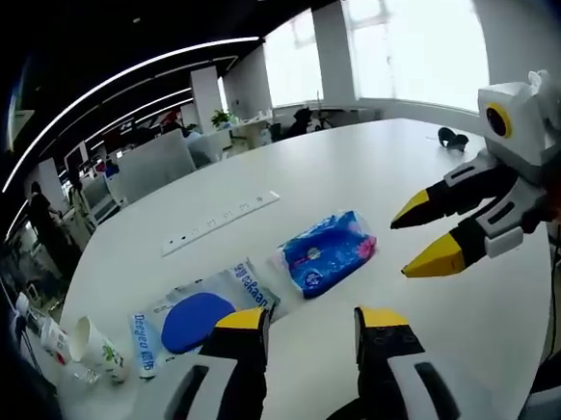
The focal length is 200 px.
[request] Find a blue wipes pack. Give the pixel, then the depth in cm.
[reply] x=326, y=253, 26.5 centimeters
[request] Locate a white table and estimate the distance from the camera (cm).
[reply] x=391, y=165, 52.9 centimeters
[request] Give the pixel coordinates of the blue disc.
[reply] x=197, y=319
